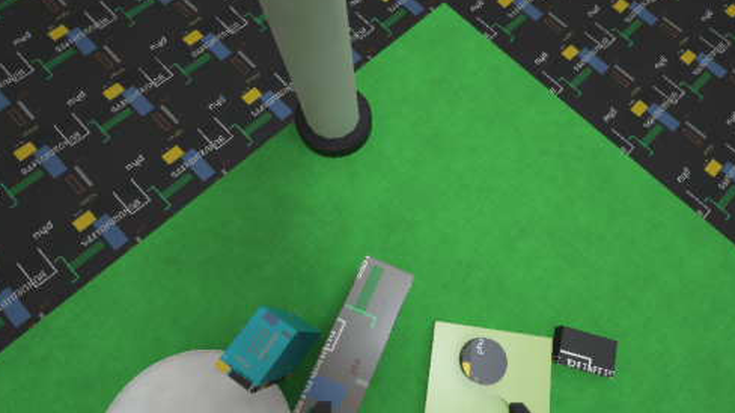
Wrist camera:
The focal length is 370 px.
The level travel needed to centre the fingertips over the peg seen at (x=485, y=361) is 8.5cm.
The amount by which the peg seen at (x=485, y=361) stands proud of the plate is 1.7cm.
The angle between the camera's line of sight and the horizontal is 70°.
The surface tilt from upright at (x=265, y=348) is 90°.
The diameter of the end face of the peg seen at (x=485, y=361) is 4.4cm.
